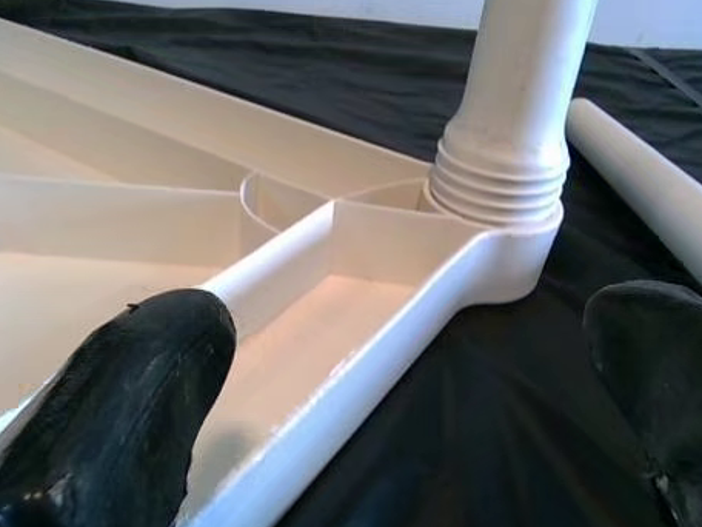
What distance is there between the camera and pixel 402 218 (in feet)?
0.689

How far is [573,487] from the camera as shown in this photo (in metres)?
0.155

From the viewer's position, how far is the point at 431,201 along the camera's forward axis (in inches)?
8.80

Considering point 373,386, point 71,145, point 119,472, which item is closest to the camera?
point 119,472

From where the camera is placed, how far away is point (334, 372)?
14.5cm

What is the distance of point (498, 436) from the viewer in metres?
0.169

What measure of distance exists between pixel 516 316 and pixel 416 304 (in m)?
0.062

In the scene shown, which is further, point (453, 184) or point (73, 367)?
point (453, 184)

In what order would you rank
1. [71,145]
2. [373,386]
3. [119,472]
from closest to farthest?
[119,472] < [373,386] < [71,145]

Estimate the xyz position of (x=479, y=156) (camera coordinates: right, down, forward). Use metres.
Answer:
(0.043, -0.035, 0.204)

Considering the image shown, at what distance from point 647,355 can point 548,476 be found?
85mm

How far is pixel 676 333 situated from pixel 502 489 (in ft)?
0.295

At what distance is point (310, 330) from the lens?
0.190 metres

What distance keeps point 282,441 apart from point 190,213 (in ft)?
0.365

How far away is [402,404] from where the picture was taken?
0.177 meters

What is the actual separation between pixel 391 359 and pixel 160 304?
9.3 cm

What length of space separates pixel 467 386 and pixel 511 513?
44 mm

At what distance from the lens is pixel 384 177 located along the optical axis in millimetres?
252

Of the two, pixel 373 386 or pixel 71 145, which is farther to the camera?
pixel 71 145

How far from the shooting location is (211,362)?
0.298 ft

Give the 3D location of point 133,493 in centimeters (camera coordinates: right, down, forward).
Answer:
(-2.3, 2.5, 6.7)

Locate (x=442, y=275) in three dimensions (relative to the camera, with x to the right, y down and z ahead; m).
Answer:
(0.027, 0.003, 0.184)

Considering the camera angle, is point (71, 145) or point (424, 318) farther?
point (71, 145)
